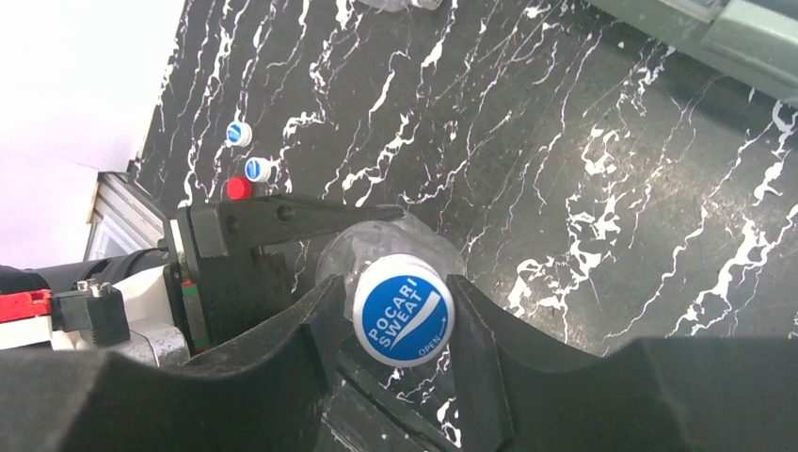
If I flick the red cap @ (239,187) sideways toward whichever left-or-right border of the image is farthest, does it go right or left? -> right
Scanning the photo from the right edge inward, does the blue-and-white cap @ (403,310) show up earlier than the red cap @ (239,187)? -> yes
